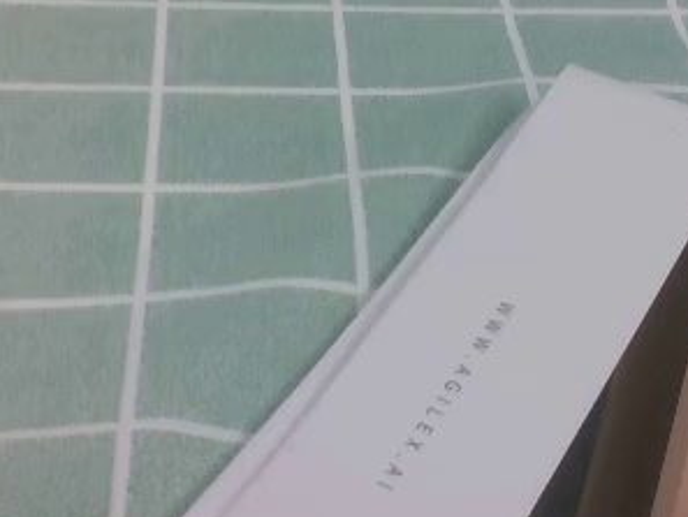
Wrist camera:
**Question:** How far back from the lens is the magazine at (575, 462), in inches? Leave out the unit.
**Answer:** 10.7

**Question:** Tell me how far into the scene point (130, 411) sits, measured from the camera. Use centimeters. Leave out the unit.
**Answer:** 28.1

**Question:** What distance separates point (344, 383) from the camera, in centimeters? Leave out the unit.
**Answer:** 28.3

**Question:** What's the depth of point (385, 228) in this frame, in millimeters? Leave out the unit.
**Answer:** 327

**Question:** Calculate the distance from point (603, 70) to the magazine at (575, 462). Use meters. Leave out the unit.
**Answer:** 0.147

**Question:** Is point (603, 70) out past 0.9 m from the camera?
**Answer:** No

